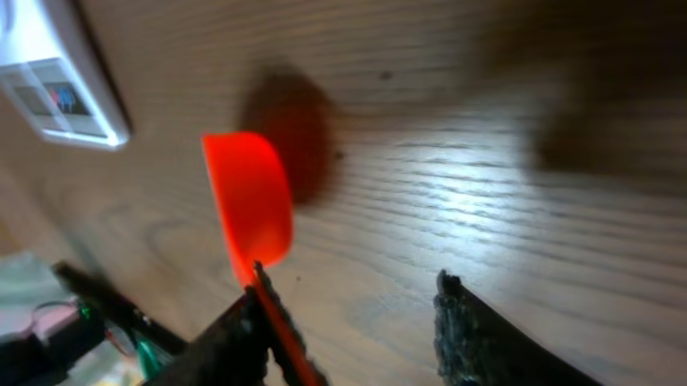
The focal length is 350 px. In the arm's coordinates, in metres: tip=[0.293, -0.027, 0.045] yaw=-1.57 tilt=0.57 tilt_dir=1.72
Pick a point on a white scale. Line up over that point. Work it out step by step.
White scale: at (54, 82)
Where the gripper would land: (422, 214)
Error right in the picture ≈ -0.255 m
Error up in the picture ≈ 0.028 m
Picture right, in the arm's axes = (cos(yaw), sin(yaw)) = (cos(-1.57), sin(-1.57)) = (0.001, -1.000)
Picture up, in the arm's axes = (-sin(yaw), cos(yaw)) = (1.000, 0.001)
Move = error right × picture right + error up × picture up = -0.255 × (0.001, -1.000) + 0.028 × (1.000, 0.001) = (0.028, 0.255) m
Target = tip + move = (0.293, -0.027) + (0.028, 0.255) = (0.321, 0.228) m
Distance to move = √(0.028² + 0.255²) = 0.257 m
Lined up to begin with (within 0.02 m)? 0.257 ≥ 0.02, so no
